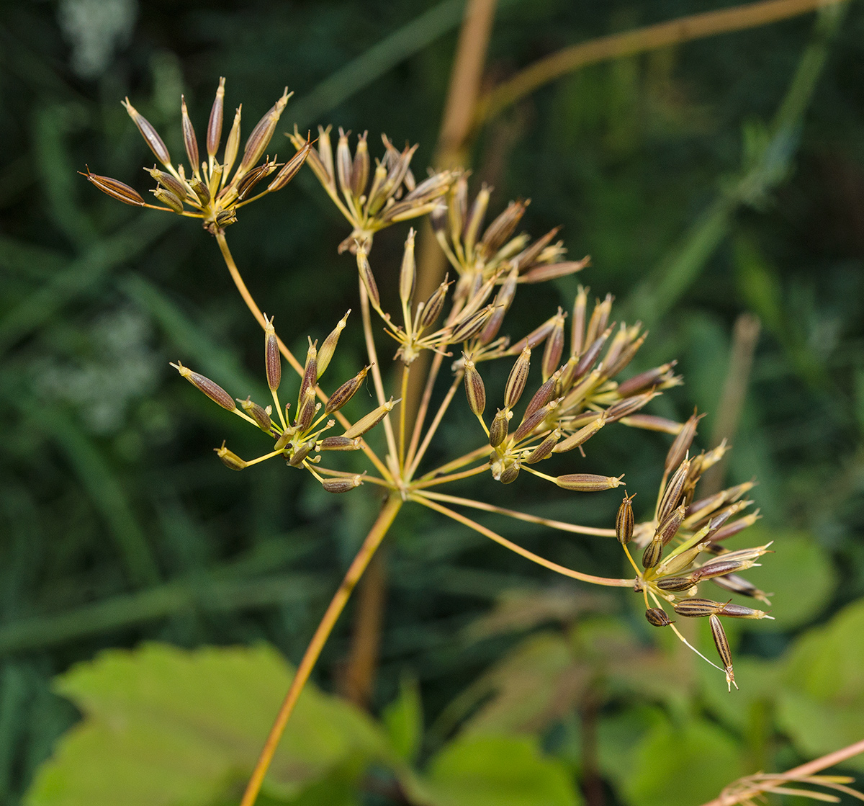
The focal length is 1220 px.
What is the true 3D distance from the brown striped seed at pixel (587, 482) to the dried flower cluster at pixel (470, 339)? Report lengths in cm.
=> 1.9
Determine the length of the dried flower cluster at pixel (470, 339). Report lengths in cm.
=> 8.3
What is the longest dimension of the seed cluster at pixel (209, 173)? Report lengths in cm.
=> 2.1
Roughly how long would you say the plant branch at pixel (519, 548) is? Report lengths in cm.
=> 2.3
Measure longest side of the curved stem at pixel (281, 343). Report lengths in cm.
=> 2.9
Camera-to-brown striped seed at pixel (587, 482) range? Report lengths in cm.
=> 12.2
